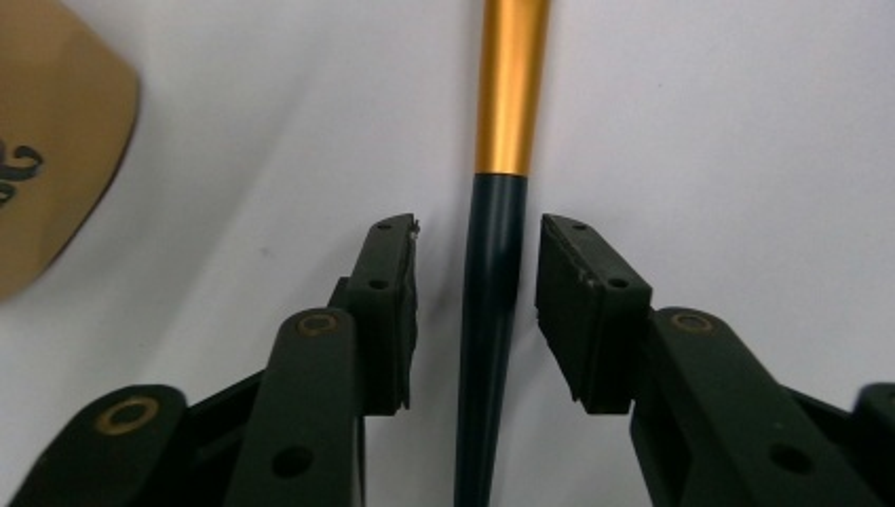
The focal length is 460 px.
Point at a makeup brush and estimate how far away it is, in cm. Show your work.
Location: (497, 263)
Edge pixels: (468, 249), (520, 255)
Size in pixels = √((520 - 468)² + (255 - 249)²) = 52 px
Actual size ≈ 1.1 cm
Distance = focal length × actual size / size in pixels = 460 × 1.1 / 52 = 9.7 cm
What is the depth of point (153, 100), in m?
0.113
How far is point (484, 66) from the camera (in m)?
0.103
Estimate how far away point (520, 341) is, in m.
0.115
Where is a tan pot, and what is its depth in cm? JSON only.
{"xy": [51, 159], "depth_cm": 9.1}
